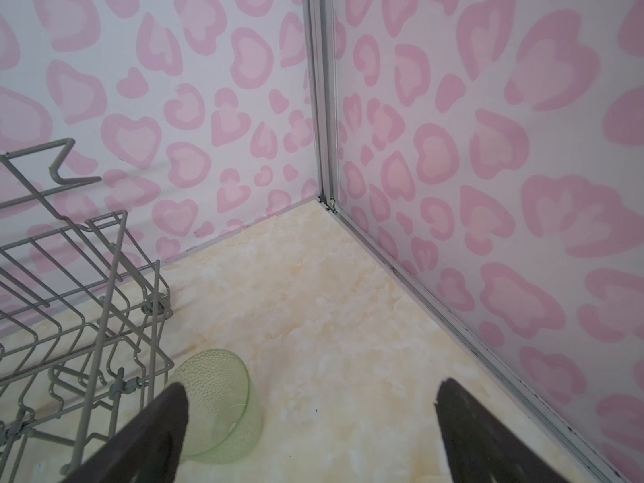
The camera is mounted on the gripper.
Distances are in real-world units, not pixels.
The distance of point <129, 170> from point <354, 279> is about 14.6 inches.
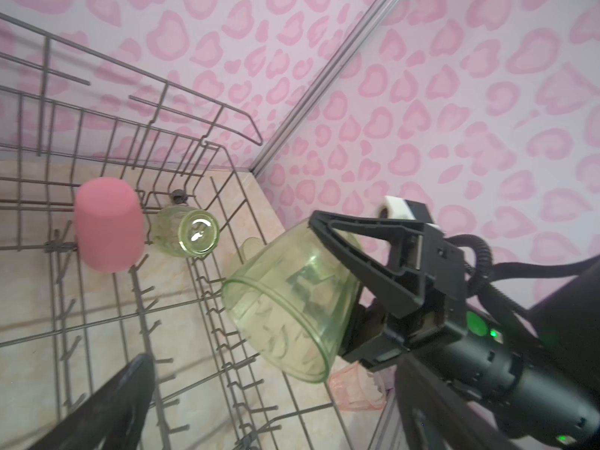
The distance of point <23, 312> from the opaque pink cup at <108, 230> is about 5.7 inches.
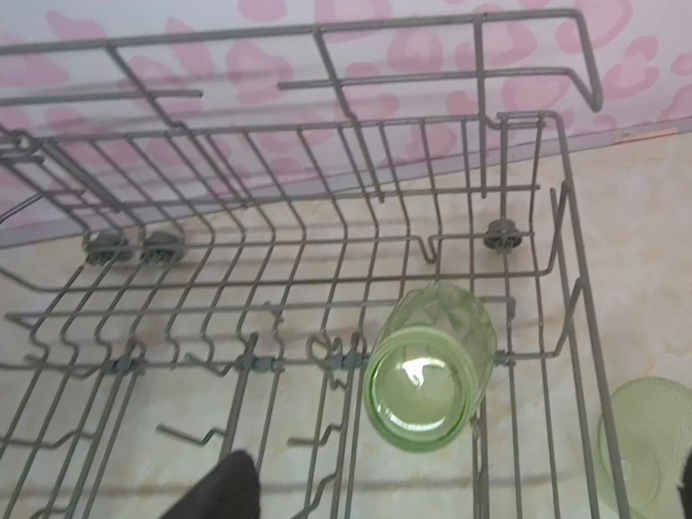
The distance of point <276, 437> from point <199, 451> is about 2.5 inches.
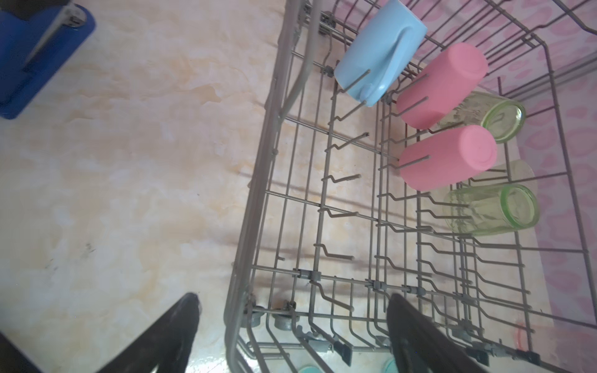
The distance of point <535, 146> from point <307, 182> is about 30.3 inches.
